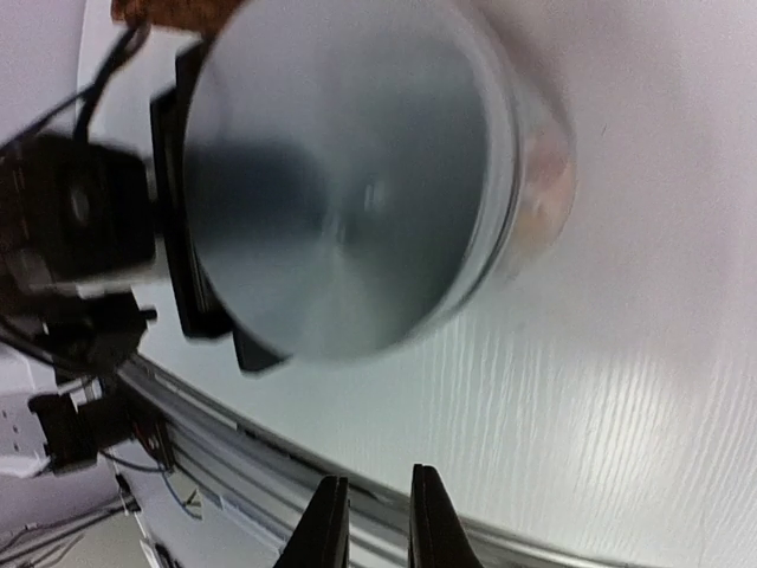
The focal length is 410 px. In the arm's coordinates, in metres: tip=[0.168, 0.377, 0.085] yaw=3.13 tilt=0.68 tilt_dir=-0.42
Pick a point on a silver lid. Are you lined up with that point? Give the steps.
Silver lid: at (343, 178)
Where the gripper would land if lowered vertically: (493, 370)
Offset right in the image ≈ -0.001 m
Offset up in the image ≈ 0.074 m
Image right, in the arm's axes = (cos(yaw), sin(yaw)) = (cos(3.13), sin(3.13)) = (-1.000, 0.012)
Image up, in the arm's axes = (-sin(yaw), cos(yaw)) = (-0.012, -1.000)
Move = offset right × image right + offset up × image up = -0.001 × (-1.000, 0.012) + 0.074 × (-0.012, -1.000) = (0.000, -0.074) m
New position = tip + move = (0.168, 0.377) + (0.000, -0.074) = (0.168, 0.303) m
Distance to move = √(0.000² + (-0.074)²) = 0.074 m
Lined up (within 0.02 m)? 0.074 ≥ 0.02, so no
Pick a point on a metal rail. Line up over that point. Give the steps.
Metal rail: at (237, 473)
Where the gripper would land if lowered vertically: (493, 370)
Offset right in the image ≈ -0.196 m
Offset up in the image ≈ -0.144 m
Image right, in the arm's axes = (cos(yaw), sin(yaw)) = (cos(3.13), sin(3.13)) = (-1.000, 0.012)
Image up, in the arm's axes = (-sin(yaw), cos(yaw)) = (-0.012, -1.000)
Move = offset right × image right + offset up × image up = -0.196 × (-1.000, 0.012) + (-0.144) × (-0.012, -1.000) = (0.198, 0.142) m
New position = tip + move = (0.168, 0.377) + (0.198, 0.142) = (0.366, 0.519) m
Distance to move = √(0.198² + 0.142²) = 0.244 m
Lined up before the move (within 0.02 m)? 0.244 ≥ 0.02, so no
